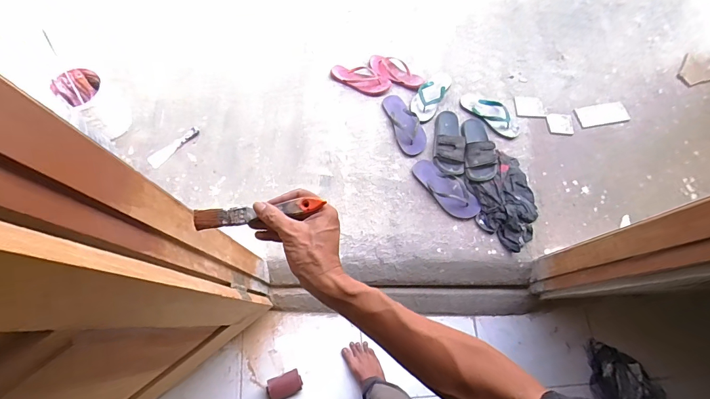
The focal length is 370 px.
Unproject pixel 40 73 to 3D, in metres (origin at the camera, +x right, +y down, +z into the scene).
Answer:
(-0.992, -0.396, 1.180)

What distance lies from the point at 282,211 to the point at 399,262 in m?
0.82

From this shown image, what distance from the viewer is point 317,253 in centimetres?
42.0

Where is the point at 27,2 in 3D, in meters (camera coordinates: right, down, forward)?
(-0.975, -0.585, 1.114)

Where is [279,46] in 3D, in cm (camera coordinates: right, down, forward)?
(-31.0, -62.9, 154.4)

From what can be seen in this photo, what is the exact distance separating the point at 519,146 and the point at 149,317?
121.5cm

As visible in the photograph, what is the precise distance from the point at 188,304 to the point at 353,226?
0.64m

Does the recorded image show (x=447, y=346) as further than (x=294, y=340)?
No

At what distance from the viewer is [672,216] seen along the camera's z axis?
0.66 meters

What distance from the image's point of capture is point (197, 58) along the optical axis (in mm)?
1449

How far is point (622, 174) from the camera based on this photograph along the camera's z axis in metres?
1.26

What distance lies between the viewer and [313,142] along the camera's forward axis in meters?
1.35

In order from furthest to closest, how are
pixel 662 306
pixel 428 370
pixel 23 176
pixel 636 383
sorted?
1. pixel 662 306
2. pixel 636 383
3. pixel 428 370
4. pixel 23 176

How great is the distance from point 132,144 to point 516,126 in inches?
53.92

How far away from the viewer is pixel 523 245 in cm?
120.2

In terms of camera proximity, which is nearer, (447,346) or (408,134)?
(447,346)

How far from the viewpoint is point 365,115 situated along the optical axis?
54.52 inches

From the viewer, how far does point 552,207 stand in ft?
4.07

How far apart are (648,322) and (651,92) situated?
0.85 meters

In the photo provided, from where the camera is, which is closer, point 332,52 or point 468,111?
point 468,111

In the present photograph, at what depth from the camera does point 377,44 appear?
1596 mm

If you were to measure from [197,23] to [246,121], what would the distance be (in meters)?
0.48

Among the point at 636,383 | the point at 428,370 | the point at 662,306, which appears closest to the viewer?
the point at 428,370
